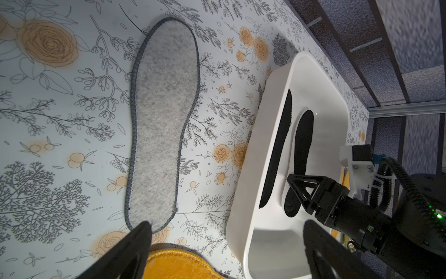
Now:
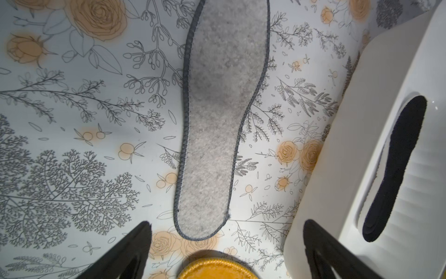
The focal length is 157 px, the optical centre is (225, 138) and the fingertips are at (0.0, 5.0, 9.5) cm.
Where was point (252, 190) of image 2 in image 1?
[196, 186]
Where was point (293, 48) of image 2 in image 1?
[219, 77]
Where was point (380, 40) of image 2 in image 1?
[274, 74]
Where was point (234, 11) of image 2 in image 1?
[170, 50]
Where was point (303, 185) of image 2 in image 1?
[237, 178]
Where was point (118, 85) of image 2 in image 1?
[68, 103]
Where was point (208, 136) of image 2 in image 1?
[154, 142]
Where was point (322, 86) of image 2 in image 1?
[242, 103]
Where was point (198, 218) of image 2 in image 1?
[148, 214]
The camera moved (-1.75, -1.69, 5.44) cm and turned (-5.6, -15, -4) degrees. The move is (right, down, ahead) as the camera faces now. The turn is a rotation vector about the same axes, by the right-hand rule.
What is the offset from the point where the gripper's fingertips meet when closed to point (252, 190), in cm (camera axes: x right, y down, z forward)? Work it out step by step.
Match in image 1: (196, 186)
Lens distortion: small
Without the rotation = (196, 186) rotated by (5.6, 15, 4) degrees = (235, 168)
Disparity in y = 168 - 190 = -22 px
Pixels from centre = 168 - 138 = 30 px
Depth = (focal length · move down - pixels from centre · move ahead) / disparity = (157 · (-1.69) - 30 · 5.44) / (-22) = (-265.33 - 163.2) / (-22) = -428.53 / (-22) = 19.5 cm
Right of the camera ≈ 3.4 cm
Down from the camera ≈ 6.1 cm
From the fingertips = (right, down, depth) - fingertips = (3.4, 6.1, 19.5) - (0.0, 5.0, 9.5) = (3.4, 1.1, 10.0) cm
Would the fingertips close on that exact spot? no
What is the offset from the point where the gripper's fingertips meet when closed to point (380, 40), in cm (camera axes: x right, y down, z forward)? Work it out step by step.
Match in image 1: (274, 74)
Lens distortion: small
Without the rotation = (274, 74) rotated by (5.6, 15, 4) degrees = (335, 51)
Disparity in x = 335 - 380 = -45 px
Pixels from centre = 335 - 225 = 110 px
Depth = (focal length · move right - pixels from centre · move ahead) / disparity = (157 · (-1.75) - 110 · 5.44) / (-45) = (-274.75 - 598.4) / (-45) = -873.15 / (-45) = 19.4 cm
Right of the camera ≈ 19.3 cm
Down from the camera ≈ -11.4 cm
From the fingertips = (right, down, depth) - fingertips = (19.3, -11.4, 19.4) - (0.0, 5.0, 9.5) = (19.3, -16.4, 9.9) cm
Would the fingertips close on that exact spot? no
